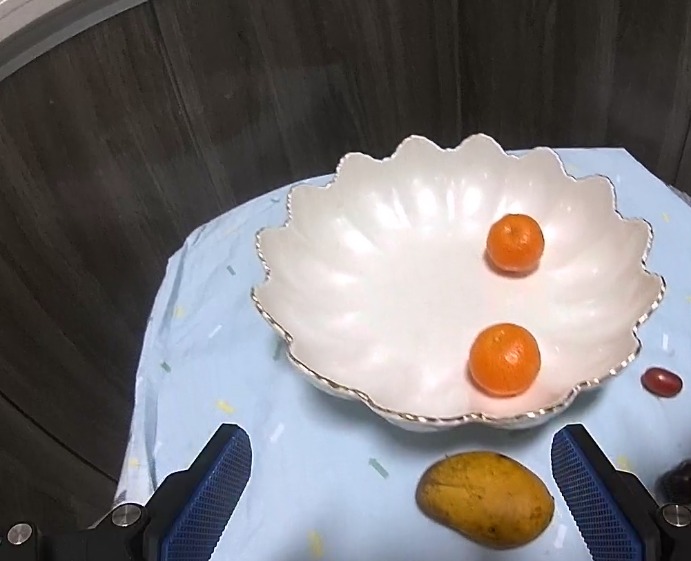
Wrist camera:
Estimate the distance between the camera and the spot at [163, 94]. 40.0 cm
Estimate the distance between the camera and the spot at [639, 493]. 6.5 cm
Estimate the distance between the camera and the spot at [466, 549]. 18.9 cm
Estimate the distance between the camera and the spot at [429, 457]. 23.5 cm
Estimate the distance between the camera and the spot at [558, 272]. 30.9 cm
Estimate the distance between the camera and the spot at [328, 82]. 51.6 cm
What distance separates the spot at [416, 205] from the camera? 37.6 cm
